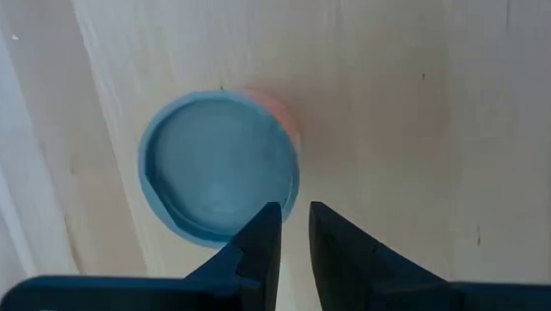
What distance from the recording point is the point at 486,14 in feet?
0.499

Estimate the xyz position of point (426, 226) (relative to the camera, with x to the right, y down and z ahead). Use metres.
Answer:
(0.084, 0.040, 0.178)

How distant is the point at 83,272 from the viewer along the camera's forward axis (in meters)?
0.211

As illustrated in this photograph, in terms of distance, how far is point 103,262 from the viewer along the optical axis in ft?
0.681

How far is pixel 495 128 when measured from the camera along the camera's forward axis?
0.163m

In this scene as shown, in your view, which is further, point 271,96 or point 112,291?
point 271,96

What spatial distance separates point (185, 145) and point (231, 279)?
0.079 m

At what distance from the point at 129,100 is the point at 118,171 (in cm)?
4.5

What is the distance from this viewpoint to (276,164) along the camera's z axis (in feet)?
0.416

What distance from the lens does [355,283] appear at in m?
0.065

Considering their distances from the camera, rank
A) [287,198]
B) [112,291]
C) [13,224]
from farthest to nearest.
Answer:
[13,224]
[287,198]
[112,291]

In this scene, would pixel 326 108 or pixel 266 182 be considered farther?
pixel 326 108

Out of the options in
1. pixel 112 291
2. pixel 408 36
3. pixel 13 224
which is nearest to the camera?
pixel 112 291

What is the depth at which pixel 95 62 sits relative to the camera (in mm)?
177

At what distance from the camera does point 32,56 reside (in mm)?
180

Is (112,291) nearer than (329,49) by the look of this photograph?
Yes

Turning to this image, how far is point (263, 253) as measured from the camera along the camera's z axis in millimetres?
68

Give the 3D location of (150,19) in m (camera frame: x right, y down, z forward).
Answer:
(-0.067, -0.073, 0.168)

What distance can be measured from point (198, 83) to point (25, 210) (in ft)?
0.496

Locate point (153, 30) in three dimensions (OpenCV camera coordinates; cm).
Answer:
(-6.6, -6.8, 16.9)

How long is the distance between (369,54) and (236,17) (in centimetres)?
7.1

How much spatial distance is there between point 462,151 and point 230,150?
121 millimetres
